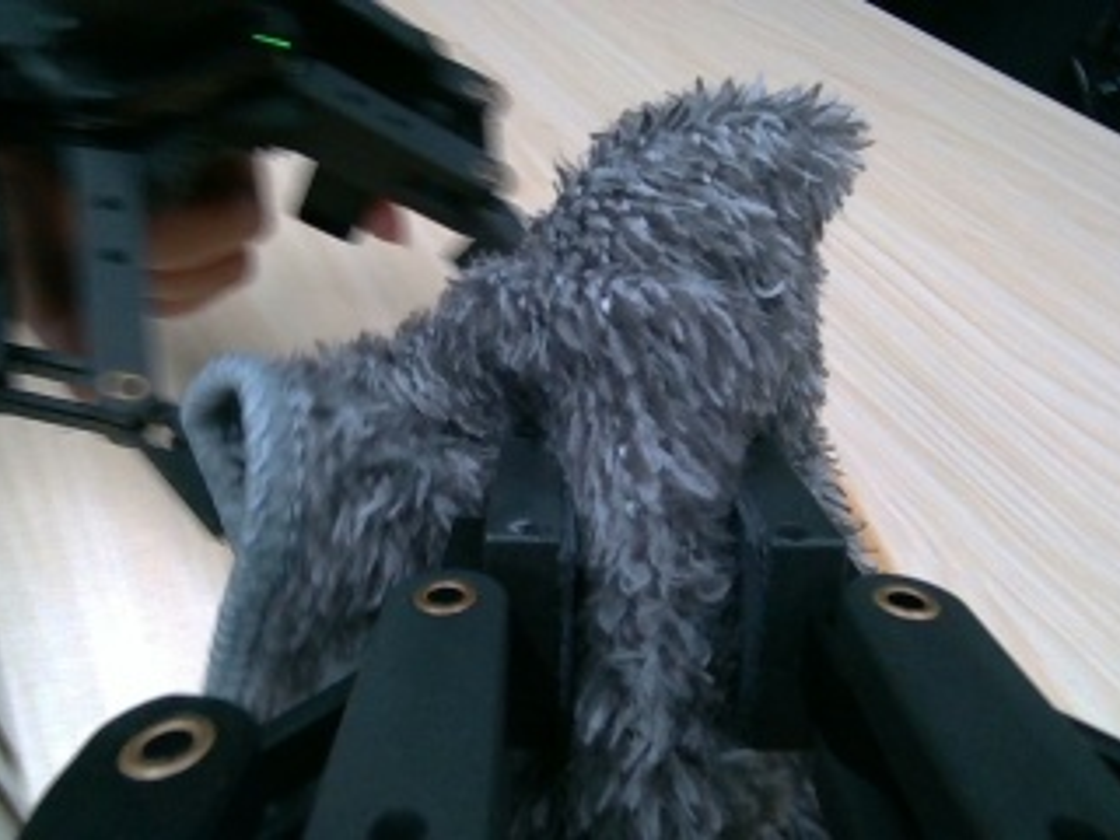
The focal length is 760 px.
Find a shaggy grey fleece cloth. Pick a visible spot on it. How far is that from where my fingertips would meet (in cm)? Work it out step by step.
Where the fingertips would meet: pixel (615, 464), depth ≈ 11.2 cm
Shaggy grey fleece cloth: pixel (656, 369), depth ≈ 8.2 cm
Forward = object depth - fingertip depth = 8.2 - 11.2 = -3.0 cm
Right of the fingertips ≈ 0.2 cm
Down from the fingertips ≈ -1.2 cm
Distance = √(forward² + right² + down²) = √((-3.0)² + 0.2² + (-1.2)²) = 3.2 cm
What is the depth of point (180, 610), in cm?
21.4
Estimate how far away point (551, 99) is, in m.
0.422
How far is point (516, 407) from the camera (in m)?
0.092
